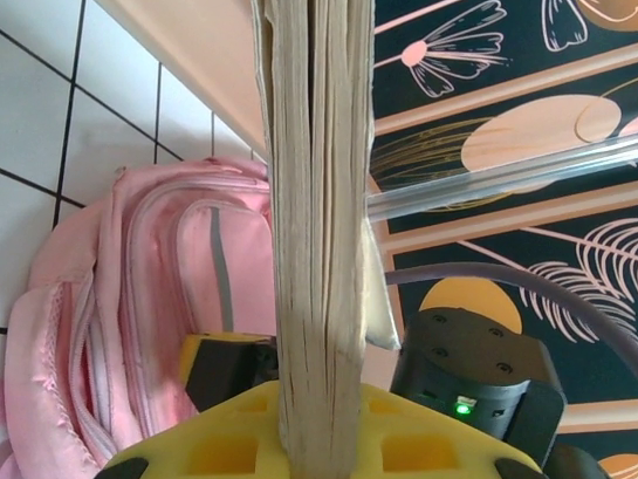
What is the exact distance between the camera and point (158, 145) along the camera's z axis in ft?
1.484

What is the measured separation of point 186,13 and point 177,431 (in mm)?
496

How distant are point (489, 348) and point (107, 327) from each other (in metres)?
0.217

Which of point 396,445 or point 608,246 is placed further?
point 608,246

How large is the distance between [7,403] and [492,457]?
28.2 cm

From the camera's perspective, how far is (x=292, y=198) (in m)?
0.064

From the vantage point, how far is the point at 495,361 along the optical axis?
0.660ft

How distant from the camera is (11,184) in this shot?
0.293m

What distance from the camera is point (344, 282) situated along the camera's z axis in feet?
0.209

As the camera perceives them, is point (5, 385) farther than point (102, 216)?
No

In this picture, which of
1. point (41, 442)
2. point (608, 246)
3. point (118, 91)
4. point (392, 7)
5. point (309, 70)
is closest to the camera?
point (309, 70)

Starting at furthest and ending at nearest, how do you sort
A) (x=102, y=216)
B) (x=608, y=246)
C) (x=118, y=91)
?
1. (x=608, y=246)
2. (x=118, y=91)
3. (x=102, y=216)

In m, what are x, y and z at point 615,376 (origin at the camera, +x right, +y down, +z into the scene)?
(0.472, 0.219, 0.745)

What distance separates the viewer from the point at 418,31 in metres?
0.541

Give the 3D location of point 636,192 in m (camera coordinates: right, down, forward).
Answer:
(0.548, -0.081, 0.808)

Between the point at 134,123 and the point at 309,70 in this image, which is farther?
the point at 134,123

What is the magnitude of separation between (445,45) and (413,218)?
0.429 metres

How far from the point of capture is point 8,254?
0.926ft

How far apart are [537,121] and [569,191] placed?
0.594 feet

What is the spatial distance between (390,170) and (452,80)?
24.9 centimetres

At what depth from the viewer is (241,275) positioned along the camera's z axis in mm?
402

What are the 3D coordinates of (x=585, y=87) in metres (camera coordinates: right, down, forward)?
(0.384, -0.219, 0.672)

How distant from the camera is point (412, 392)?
19.9 cm
